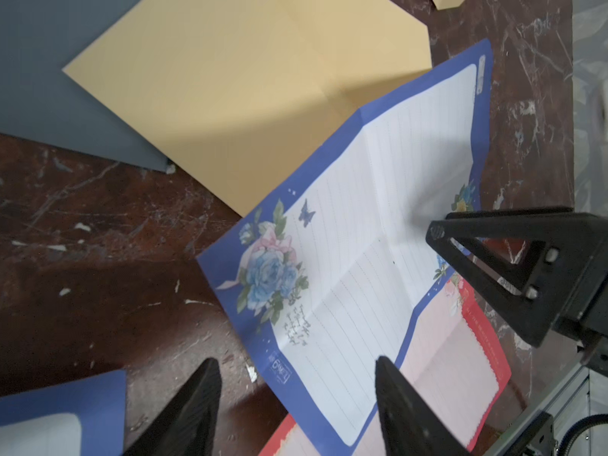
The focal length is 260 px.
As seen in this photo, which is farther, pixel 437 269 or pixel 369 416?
pixel 437 269

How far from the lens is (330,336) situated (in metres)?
0.163

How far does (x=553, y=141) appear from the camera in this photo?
398 millimetres

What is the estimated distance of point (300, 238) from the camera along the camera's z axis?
0.403 feet

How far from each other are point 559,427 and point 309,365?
52.4 cm

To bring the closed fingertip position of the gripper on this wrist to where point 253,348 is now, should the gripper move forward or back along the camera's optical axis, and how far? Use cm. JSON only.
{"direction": "forward", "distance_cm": 2.5}

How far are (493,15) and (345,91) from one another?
0.259 metres

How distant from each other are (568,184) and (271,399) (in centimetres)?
56.6

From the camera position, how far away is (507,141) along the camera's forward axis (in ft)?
1.031

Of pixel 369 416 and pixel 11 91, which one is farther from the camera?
pixel 369 416

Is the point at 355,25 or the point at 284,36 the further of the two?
the point at 355,25

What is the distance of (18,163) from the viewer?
9.6 cm

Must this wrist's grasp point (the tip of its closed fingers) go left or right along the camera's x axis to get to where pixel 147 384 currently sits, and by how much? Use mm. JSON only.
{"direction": "left", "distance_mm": 72}

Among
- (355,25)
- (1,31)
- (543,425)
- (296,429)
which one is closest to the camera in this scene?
(1,31)

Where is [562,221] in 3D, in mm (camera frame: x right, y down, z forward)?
(127, -3, 129)

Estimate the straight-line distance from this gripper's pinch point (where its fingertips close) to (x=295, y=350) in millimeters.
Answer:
55

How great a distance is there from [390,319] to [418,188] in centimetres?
9.6

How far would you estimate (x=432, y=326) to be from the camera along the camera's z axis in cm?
23.3

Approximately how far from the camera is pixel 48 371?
0.332 ft

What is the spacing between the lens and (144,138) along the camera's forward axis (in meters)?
0.117

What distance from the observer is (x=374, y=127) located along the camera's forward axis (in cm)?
15.8

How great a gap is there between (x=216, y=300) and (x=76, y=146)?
0.292 ft

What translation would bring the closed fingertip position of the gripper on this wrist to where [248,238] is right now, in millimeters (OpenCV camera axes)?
(-19, -46, 0)

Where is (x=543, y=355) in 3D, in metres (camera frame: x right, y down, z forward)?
(0.348, 0.173, 0.381)

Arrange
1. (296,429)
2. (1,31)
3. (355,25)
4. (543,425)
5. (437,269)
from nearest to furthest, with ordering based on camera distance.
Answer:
(1,31), (296,429), (355,25), (437,269), (543,425)

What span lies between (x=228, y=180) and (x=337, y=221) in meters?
0.064

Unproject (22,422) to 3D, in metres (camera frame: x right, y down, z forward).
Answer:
(-0.103, 0.067, 0.092)
